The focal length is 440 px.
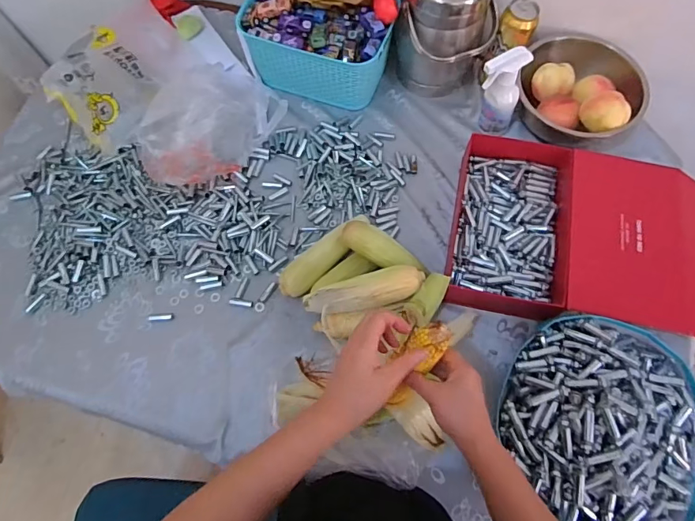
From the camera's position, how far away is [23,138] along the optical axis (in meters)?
0.87

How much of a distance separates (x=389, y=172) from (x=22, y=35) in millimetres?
1301

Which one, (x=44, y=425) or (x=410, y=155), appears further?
(x=44, y=425)

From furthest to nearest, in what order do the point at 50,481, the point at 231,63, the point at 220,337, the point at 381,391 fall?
the point at 50,481 > the point at 231,63 > the point at 220,337 > the point at 381,391

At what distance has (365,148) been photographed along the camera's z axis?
86.4 cm

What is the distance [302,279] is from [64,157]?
0.55m

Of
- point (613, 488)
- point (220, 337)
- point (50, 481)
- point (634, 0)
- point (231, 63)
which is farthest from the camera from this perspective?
point (50, 481)

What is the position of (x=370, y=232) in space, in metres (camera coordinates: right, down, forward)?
(0.037, -0.045, 0.706)

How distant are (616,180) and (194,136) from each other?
72.1cm

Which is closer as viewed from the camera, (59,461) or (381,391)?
(381,391)

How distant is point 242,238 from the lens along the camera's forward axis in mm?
798

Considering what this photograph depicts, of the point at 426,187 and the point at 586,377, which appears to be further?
the point at 426,187

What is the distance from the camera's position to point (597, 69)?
2.743ft

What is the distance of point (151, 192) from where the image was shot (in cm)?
83.4

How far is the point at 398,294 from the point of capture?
0.68 meters

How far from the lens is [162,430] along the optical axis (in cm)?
68.3

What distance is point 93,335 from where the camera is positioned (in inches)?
29.08

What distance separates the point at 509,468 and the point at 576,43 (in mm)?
770

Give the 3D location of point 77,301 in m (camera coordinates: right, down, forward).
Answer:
(-0.464, 0.071, 0.763)

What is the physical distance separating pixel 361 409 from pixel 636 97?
30.81 inches

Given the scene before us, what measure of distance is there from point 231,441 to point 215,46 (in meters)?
0.81

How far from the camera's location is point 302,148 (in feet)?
2.87

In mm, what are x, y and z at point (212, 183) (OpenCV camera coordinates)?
(-257, -146, 842)
